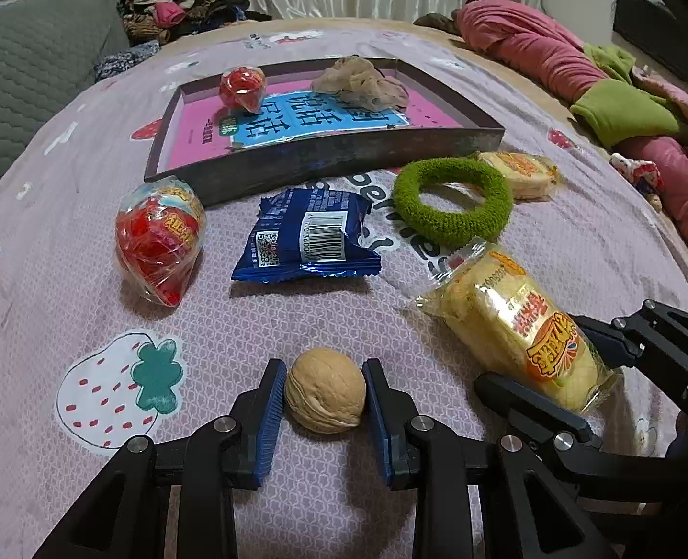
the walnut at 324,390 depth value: 9.7 centimetres
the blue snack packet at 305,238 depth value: 13.7 centimetres
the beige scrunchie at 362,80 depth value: 24.6 centimetres
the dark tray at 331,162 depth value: 20.0 centimetres
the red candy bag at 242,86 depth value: 23.0 centimetres
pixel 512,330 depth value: 9.8 centimetres
